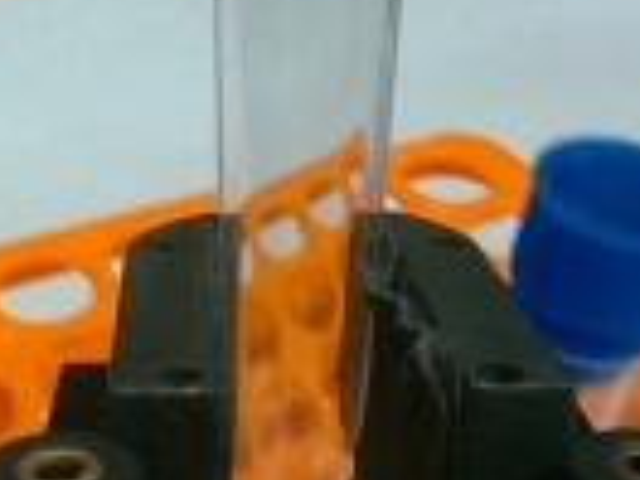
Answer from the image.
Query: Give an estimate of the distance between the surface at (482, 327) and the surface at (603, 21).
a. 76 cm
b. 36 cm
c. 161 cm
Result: b
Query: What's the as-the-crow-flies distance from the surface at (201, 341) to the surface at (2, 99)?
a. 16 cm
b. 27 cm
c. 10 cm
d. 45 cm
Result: b
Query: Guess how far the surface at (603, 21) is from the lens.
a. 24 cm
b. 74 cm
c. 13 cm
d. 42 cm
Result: d
